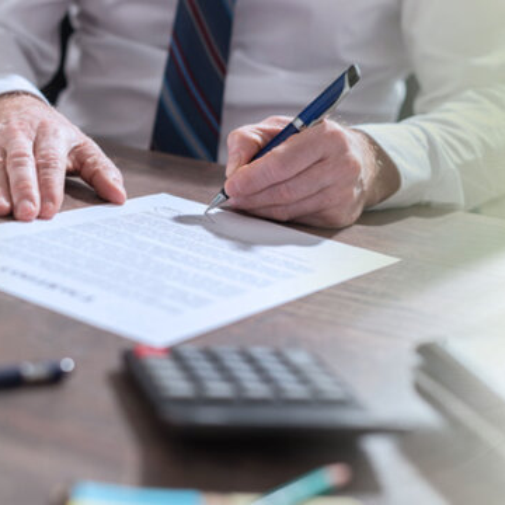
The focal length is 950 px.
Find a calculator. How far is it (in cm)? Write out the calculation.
Pixel: (246, 392)
Endpoints: (129, 373), (396, 428)
Size in the image = sqrt((396 - 129)^2 + (428 - 373)^2) = 273 px
Physical size ≈ 12.9 cm
Distance = focal length * physical size / size in the image = 950 * 12.9 / 273 = 44.9 cm
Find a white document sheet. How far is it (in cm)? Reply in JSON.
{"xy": [149, 267], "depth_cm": 66.7}
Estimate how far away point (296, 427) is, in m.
0.429
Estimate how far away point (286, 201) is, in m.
0.847
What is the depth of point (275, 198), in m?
0.847
